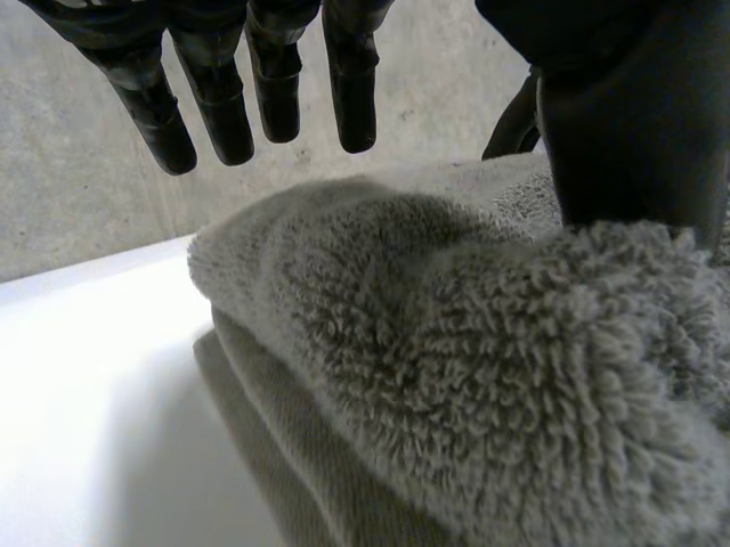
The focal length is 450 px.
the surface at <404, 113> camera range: 76.3 cm.
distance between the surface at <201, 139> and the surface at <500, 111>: 58.0 cm.
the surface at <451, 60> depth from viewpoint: 79.4 cm.
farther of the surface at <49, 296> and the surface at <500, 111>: The surface at <500, 111>.
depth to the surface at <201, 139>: 59.7 cm.
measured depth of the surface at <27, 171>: 50.6 cm.
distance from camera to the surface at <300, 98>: 66.1 cm.
